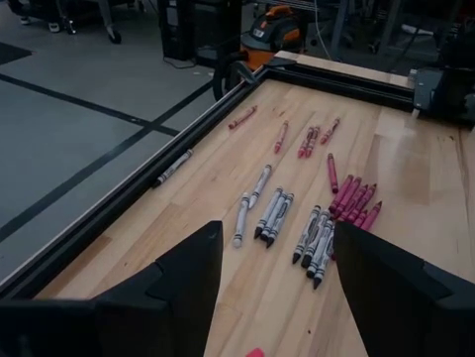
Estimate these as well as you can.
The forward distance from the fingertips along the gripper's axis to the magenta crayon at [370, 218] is 26 centimeters.
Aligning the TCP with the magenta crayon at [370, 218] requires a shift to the right.
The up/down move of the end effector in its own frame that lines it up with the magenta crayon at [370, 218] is 12 centimeters down.
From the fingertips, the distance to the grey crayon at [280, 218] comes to 27 centimeters.
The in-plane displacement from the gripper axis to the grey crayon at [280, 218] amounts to 2 centimeters right and 12 centimeters down.
